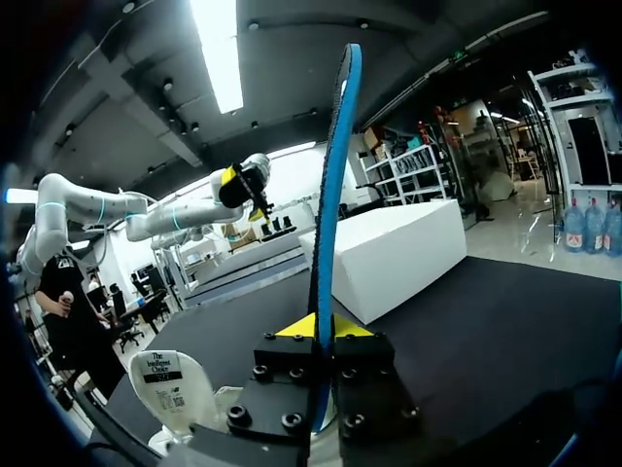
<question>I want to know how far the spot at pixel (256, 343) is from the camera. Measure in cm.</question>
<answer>Somewhere near 37.2 cm.</answer>
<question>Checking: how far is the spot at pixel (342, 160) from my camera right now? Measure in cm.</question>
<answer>Maybe 8.3 cm.</answer>
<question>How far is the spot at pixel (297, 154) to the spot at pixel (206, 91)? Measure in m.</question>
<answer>Best guess: 2.804 m.</answer>
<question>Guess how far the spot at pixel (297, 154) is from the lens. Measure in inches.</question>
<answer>Close to 184.9 in.</answer>
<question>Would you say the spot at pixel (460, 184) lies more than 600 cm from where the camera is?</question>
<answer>no</answer>
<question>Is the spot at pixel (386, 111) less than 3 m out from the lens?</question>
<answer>no</answer>
